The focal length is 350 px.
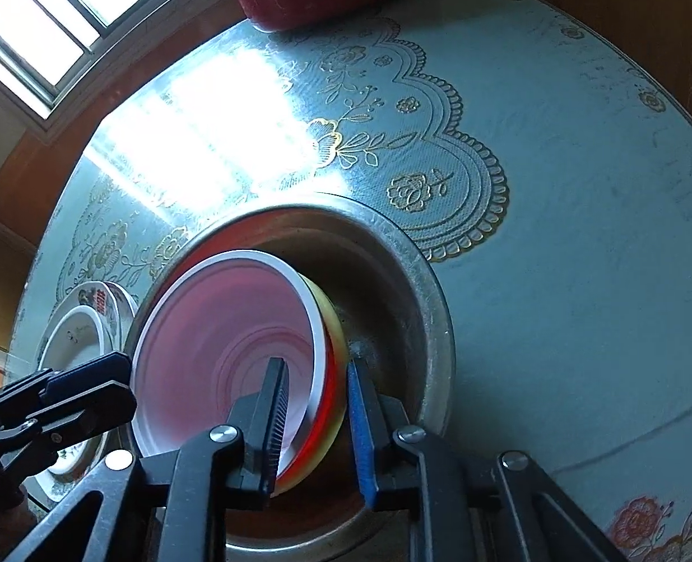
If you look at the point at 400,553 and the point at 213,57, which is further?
the point at 213,57

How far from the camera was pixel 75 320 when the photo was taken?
25.1 cm

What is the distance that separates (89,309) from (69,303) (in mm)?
65

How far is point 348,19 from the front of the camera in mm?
389

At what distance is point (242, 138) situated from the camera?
327 millimetres

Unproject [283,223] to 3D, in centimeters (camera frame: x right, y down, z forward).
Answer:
(-3.1, -2.8, 16.6)

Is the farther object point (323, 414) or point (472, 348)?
point (472, 348)

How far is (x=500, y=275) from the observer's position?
17.2 centimetres

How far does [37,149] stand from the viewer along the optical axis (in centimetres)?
126.0

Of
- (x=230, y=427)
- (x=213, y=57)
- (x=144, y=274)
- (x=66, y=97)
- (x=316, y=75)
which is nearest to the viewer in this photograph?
(x=230, y=427)

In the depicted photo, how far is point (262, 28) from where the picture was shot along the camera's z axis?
43.5 centimetres

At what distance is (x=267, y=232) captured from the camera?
17.0 cm

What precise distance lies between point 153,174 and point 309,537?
43.1cm

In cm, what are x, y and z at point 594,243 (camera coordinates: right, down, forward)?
(14.0, -2.0, 15.6)

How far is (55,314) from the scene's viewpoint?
10.34 inches

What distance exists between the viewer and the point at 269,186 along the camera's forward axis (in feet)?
0.89

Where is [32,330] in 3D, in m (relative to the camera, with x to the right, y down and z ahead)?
(-0.485, 0.081, 0.368)

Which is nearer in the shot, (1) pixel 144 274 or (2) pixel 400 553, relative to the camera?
(2) pixel 400 553

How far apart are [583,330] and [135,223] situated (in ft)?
1.38

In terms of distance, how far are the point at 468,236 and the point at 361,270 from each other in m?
0.07

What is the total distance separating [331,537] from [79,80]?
1864mm

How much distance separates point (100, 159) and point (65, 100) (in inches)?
48.04

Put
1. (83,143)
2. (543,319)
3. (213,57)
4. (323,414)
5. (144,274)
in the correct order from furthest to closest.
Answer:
(83,143), (213,57), (144,274), (543,319), (323,414)
